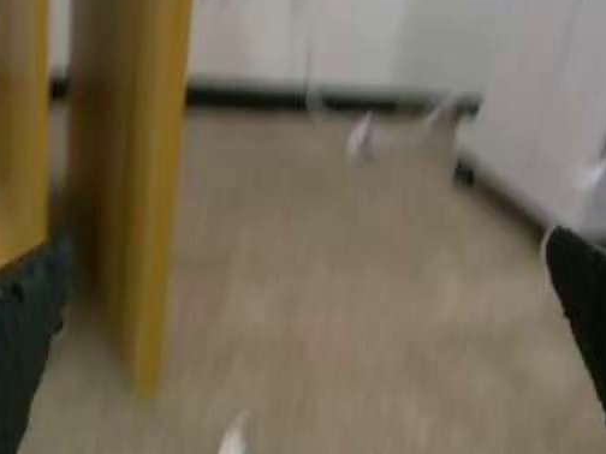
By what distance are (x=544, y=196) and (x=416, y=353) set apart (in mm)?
462

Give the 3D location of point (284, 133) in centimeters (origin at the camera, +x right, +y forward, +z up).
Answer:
(-4.2, 124.7, 14.8)

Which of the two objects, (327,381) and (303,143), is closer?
(327,381)

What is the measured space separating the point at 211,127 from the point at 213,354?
591 mm

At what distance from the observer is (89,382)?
56.5 centimetres

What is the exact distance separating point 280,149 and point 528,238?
489 millimetres

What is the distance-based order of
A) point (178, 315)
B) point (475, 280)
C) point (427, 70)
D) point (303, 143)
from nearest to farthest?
point (178, 315) < point (475, 280) < point (303, 143) < point (427, 70)

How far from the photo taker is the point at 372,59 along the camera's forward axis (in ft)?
4.713

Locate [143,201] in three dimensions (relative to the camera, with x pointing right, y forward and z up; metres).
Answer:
(-0.143, 0.517, 0.017)

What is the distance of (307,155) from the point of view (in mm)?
1181

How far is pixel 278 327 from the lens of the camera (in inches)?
28.25

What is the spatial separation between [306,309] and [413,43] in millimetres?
880

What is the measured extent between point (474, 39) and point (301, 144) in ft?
2.083

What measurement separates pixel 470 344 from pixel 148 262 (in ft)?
1.525

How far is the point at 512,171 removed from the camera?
1132 mm

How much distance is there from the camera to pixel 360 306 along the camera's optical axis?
2.618 feet

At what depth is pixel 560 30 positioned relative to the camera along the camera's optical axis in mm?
1044

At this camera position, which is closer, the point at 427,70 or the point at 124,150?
the point at 124,150

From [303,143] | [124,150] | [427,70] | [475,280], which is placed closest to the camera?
[124,150]

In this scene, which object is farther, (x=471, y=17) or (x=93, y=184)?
(x=471, y=17)

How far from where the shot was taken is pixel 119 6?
1.812 ft

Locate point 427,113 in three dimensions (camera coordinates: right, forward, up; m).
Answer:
(0.328, 1.589, 0.226)

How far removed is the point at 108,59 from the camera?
1.935 ft
